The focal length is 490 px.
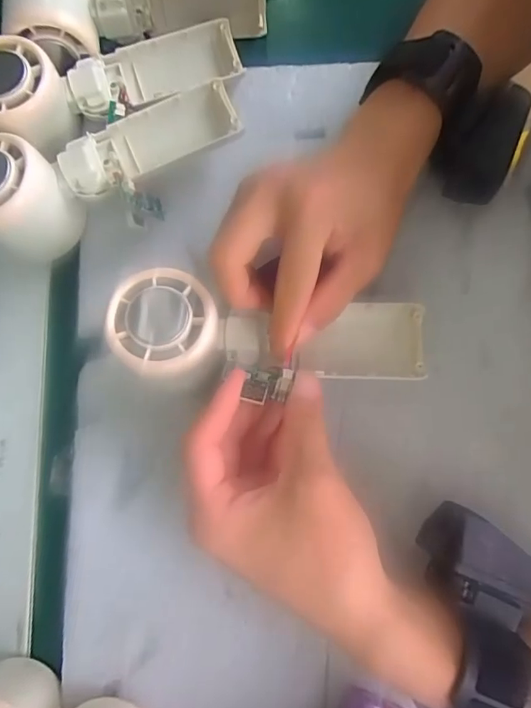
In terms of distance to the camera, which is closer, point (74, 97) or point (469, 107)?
point (469, 107)

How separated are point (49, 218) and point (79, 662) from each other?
24.6 cm

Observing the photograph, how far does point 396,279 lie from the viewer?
29.9 cm

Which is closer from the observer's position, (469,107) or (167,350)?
(167,350)

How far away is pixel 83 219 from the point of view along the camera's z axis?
0.302 m

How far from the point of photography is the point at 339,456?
0.280 m

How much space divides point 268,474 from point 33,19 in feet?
0.958

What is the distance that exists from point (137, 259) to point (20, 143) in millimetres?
87

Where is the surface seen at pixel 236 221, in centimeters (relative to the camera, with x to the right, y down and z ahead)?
(-1.3, -6.2, 23.3)

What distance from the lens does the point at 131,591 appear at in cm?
26.5

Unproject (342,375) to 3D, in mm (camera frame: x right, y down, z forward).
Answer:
(42, 12, 261)

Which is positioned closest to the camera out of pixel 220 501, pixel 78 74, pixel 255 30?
pixel 220 501

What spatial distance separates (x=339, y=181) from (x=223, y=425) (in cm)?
12.4

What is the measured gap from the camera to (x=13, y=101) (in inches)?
11.12

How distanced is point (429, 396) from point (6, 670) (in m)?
0.277

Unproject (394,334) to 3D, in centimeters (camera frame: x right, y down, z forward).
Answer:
(7.0, -1.1, 26.7)

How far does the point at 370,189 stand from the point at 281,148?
108mm

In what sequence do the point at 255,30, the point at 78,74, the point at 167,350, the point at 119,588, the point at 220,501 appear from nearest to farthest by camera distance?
the point at 220,501, the point at 167,350, the point at 119,588, the point at 78,74, the point at 255,30

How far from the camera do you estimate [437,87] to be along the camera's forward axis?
0.862 feet

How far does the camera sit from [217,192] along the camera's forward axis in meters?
0.318

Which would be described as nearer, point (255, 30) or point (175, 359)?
point (175, 359)

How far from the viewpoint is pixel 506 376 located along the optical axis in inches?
11.18

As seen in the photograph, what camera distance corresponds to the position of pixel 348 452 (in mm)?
281
